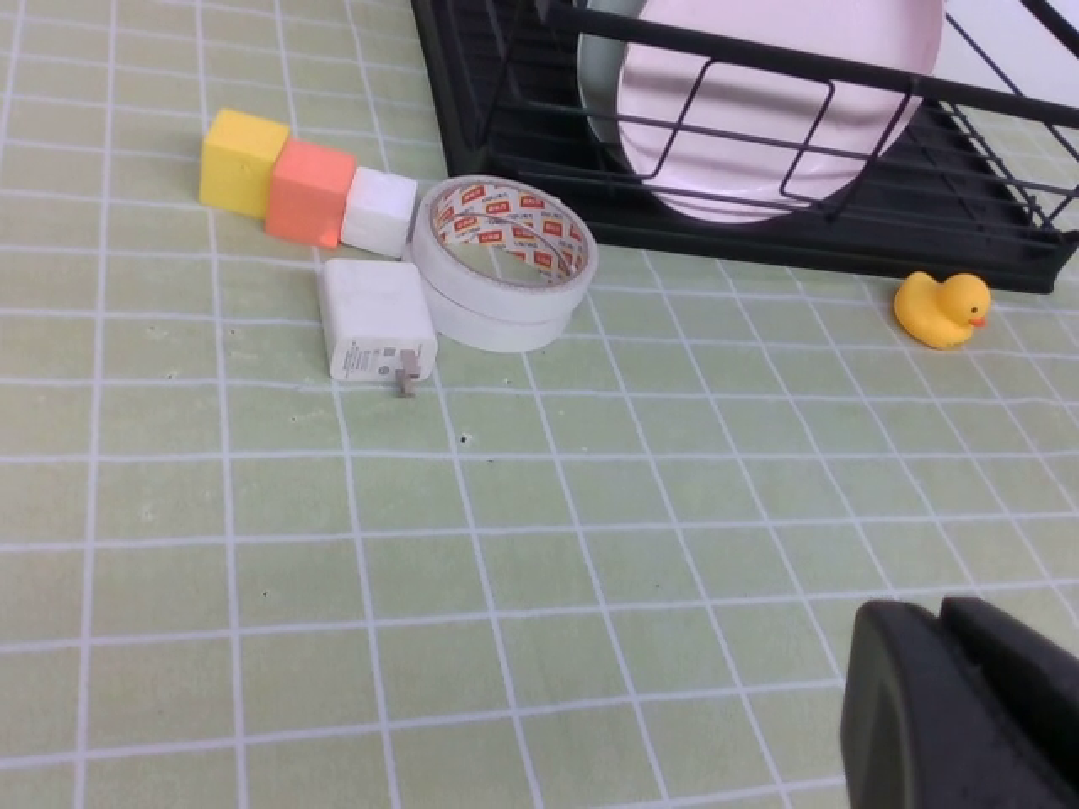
estimated width of the tape roll at 489,211 (cm) = 8.9
the white charger at 376,319_width (cm) = 4.8
which nearer the yellow duck vs the rack = yellow duck
depth of the tape roll at 489,211 (cm) = 53.8
